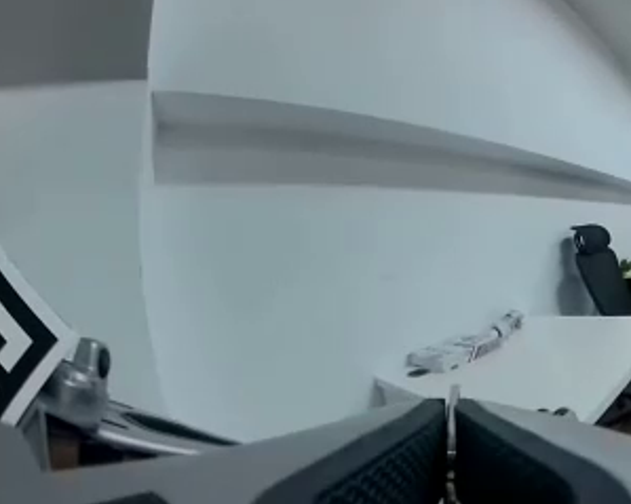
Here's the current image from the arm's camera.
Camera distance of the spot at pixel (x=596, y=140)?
roughly 141.4 cm
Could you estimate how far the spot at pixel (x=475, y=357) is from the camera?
roughly 83.3 cm
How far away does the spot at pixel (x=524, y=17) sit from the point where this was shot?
roughly 131.6 cm
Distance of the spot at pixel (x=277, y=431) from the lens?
roughly 79.6 cm
